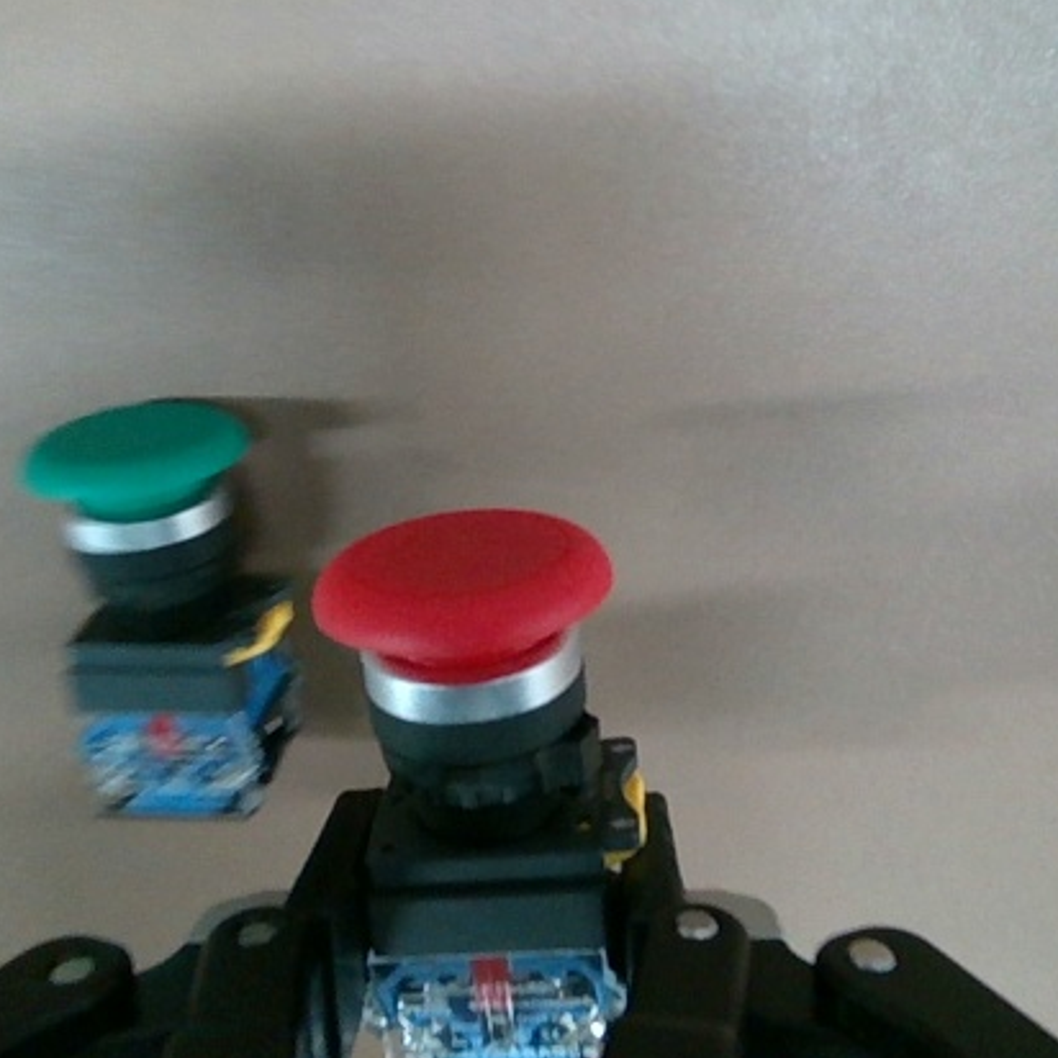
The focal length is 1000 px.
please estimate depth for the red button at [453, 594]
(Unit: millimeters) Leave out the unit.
127
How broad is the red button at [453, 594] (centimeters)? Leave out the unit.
3.8
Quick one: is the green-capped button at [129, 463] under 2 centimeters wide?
no
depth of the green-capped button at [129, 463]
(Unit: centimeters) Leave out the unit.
18.2
